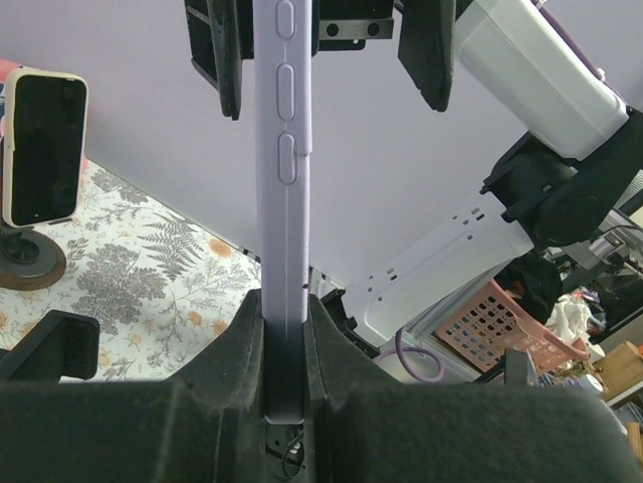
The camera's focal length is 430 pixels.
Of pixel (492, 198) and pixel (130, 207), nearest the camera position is pixel (492, 198).
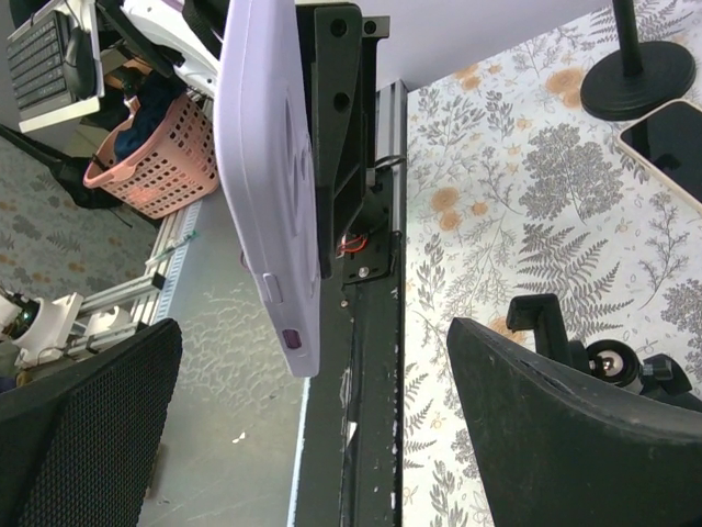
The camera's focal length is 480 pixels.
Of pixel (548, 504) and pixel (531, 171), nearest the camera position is pixel (548, 504).
